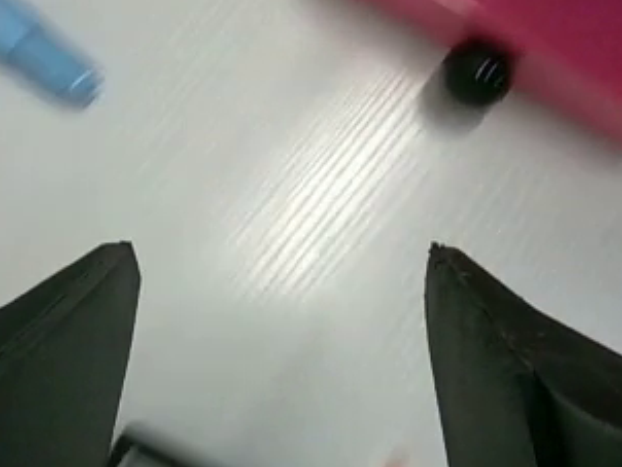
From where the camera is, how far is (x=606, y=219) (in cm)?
35.7

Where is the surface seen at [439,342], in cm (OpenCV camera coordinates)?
(2.1, 1.7, 13.3)

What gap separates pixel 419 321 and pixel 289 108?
108 millimetres

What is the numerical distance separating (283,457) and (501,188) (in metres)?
0.148

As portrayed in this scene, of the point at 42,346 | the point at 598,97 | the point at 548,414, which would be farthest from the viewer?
the point at 598,97

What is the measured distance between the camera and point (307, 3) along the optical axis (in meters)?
0.357

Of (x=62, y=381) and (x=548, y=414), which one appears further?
(x=62, y=381)

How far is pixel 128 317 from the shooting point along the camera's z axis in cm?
14.5

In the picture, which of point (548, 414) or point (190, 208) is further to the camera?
point (190, 208)

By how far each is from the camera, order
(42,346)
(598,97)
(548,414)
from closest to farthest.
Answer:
1. (548,414)
2. (42,346)
3. (598,97)

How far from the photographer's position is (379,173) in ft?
1.156

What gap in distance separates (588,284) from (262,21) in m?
0.184

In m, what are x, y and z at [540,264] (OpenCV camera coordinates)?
(0.100, 0.013, 0.353)

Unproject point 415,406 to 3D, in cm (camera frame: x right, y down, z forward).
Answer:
(4.4, 7.2, 34.5)

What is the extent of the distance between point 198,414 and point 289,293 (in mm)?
62

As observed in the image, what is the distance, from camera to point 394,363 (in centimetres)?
34.6

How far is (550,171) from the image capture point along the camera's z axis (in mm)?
357

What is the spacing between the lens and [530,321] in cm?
10.4

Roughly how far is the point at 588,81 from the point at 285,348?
0.555 feet

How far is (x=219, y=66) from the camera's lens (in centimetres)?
35.2

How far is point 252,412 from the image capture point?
34.1cm

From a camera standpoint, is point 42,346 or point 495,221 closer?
point 42,346

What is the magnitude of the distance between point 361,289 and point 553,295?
0.083 metres
